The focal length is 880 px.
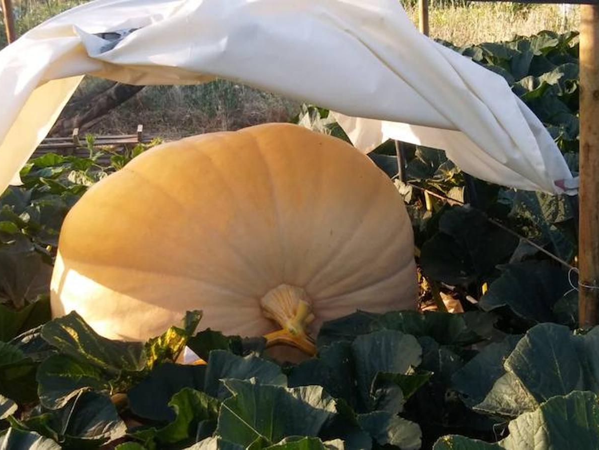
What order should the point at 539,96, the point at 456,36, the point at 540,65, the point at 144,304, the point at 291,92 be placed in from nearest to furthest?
the point at 291,92
the point at 144,304
the point at 539,96
the point at 540,65
the point at 456,36

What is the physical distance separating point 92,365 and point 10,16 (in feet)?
8.59

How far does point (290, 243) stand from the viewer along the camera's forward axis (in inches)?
67.3

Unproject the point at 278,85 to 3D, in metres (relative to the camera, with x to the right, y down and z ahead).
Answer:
(-0.03, -0.22, 1.39)

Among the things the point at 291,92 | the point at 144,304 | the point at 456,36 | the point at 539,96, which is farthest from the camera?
the point at 456,36

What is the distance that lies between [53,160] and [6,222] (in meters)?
1.24

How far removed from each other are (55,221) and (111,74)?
2.45 ft

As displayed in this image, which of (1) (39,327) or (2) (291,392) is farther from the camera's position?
(1) (39,327)

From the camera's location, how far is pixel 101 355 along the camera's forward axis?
54.9 inches

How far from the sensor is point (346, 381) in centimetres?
132

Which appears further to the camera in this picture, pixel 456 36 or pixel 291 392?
pixel 456 36

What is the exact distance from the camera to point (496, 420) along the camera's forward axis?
4.30ft

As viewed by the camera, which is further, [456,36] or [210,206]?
[456,36]

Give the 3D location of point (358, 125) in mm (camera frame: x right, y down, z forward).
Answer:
(142, -239, 2122)

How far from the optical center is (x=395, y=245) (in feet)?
6.01

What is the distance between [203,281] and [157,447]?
19.5 inches

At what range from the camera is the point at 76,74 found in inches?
55.4

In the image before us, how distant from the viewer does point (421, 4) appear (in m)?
3.67

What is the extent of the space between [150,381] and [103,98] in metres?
8.93

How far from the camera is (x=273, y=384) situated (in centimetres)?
121

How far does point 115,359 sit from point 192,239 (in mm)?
352

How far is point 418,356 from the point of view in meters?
1.28

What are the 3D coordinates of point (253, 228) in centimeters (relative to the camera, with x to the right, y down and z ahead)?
(-9, 1, 170)
